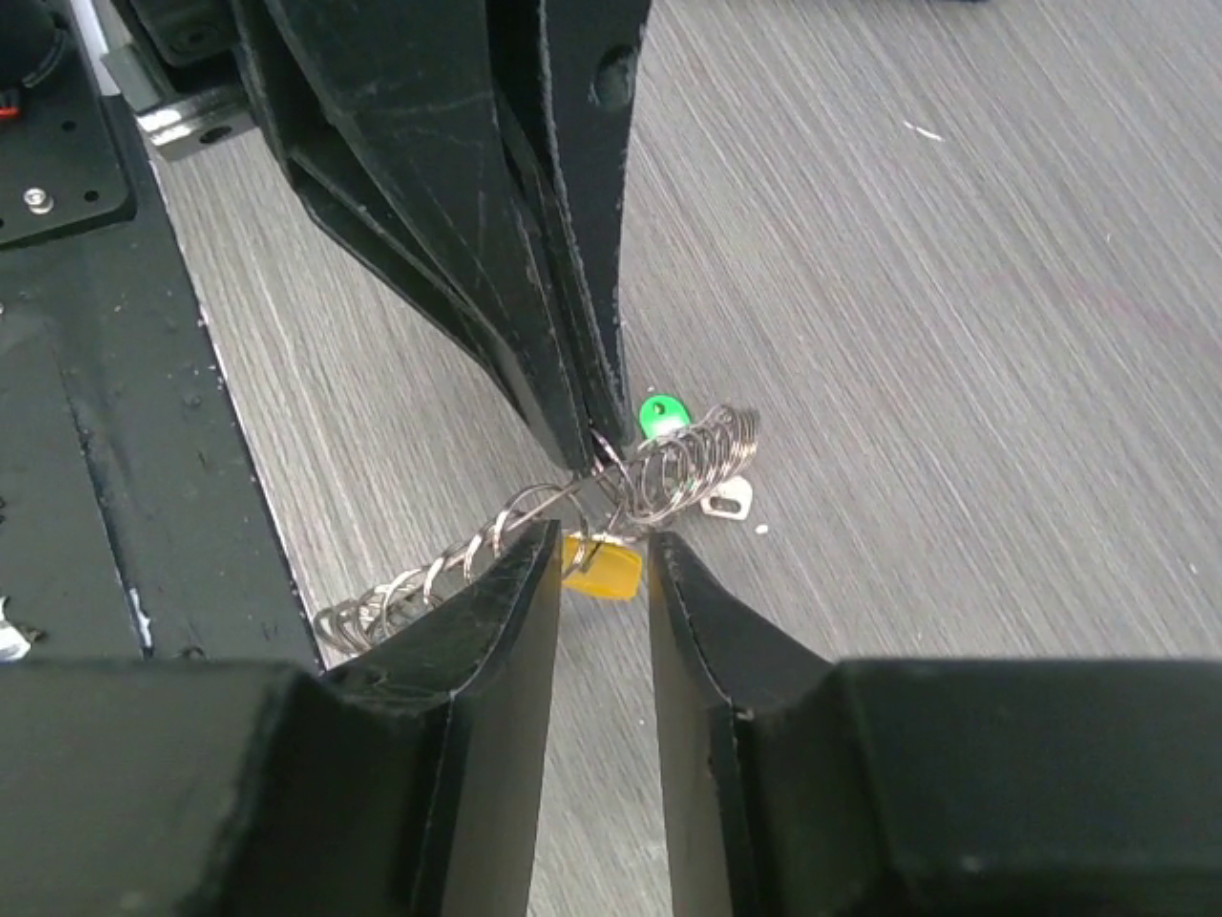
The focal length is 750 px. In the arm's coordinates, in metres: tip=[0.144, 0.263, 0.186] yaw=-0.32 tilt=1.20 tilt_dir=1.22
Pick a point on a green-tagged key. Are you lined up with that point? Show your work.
Green-tagged key: at (663, 411)
Going straight down, the gripper lands at: (571, 630)
Offset right in the picture: about 0.039 m
Offset up in the picture: about 0.096 m
Picture right, in the arm's axes = (cos(yaw), sin(yaw)) = (cos(-0.32), sin(-0.32)) = (0.949, -0.315)
Picture up, in the arm's axes = (-sin(yaw), cos(yaw)) = (0.315, 0.949)
Move = offset right * picture right + offset up * picture up = 0.039 * (0.949, -0.315) + 0.096 * (0.315, 0.949) = (0.067, 0.079) m
New position = tip + move = (0.144, 0.263) + (0.067, 0.079) = (0.211, 0.342) m
Distance to move = sqrt(0.067^2 + 0.079^2) = 0.104 m
Lined up (within 0.02 m)? 0.104 >= 0.02, so no
